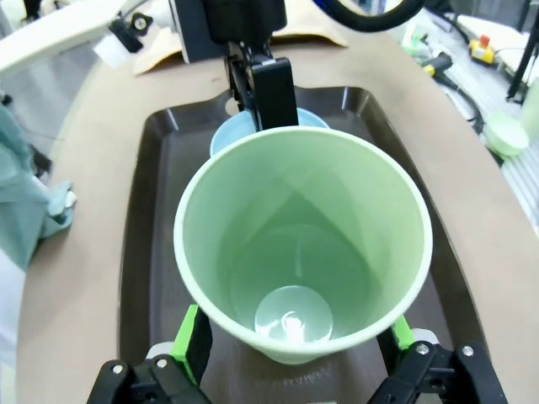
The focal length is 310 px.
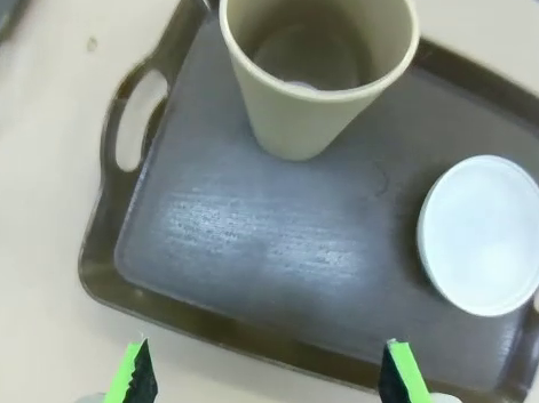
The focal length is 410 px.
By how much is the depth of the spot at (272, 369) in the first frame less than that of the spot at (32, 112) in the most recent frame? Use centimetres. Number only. 11.9
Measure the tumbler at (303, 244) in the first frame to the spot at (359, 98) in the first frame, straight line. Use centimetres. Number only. 27.4
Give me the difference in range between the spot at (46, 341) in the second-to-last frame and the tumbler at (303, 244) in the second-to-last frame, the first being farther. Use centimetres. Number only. 5.2
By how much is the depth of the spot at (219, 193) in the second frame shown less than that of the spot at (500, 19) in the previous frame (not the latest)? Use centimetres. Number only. 182.6
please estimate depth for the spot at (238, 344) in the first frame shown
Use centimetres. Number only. 22.2
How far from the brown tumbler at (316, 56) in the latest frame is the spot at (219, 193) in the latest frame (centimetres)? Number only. 14.0
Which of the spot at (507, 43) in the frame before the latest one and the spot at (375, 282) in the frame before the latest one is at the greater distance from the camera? spot at (507, 43) in the frame before the latest one
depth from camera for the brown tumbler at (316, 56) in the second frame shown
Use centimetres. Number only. 33.3
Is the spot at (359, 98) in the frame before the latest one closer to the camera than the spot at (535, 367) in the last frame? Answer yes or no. no
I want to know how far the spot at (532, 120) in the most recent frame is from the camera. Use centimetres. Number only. 33.5
